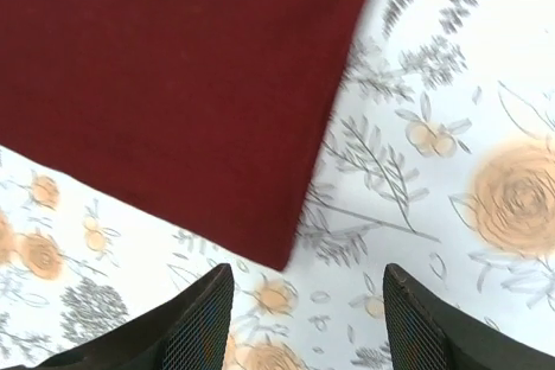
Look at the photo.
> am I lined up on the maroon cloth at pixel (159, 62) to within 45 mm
no
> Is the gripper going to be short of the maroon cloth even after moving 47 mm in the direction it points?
yes
